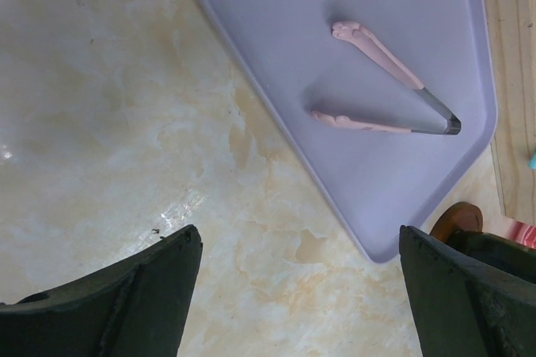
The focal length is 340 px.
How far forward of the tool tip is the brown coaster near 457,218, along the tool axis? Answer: 6.0 in
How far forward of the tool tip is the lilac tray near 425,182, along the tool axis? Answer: 5.9 in
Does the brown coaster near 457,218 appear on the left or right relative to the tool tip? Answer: Right
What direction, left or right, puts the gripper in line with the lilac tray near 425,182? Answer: Right
